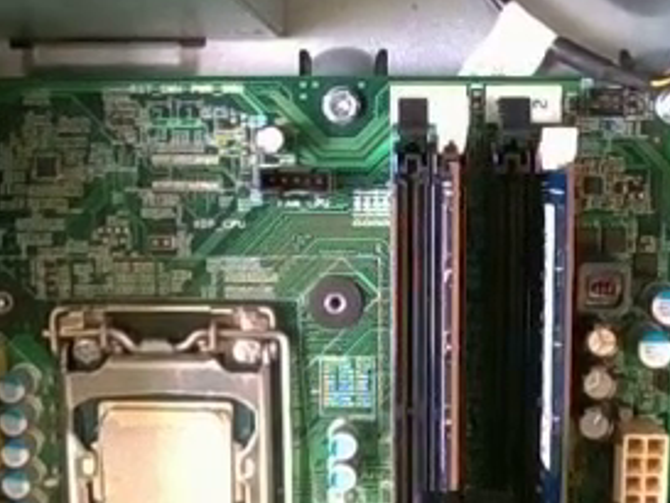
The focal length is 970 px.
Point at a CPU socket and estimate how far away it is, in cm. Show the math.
Pixel: (177, 388)
Opposite edges: (68, 453), (293, 446)
Size in pixels = sqrt((293 - 68)**2 + (453 - 446)**2) = 225 px
Physical size ~ 5.1 cm
Distance = focal length * physical size / size in pixels = 970 * 5.1 / 225 = 22.0 cm
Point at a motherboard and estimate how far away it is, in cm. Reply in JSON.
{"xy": [96, 357], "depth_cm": 21.7}
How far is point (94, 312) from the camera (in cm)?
21.6
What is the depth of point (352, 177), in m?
0.213
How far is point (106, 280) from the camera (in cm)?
21.7
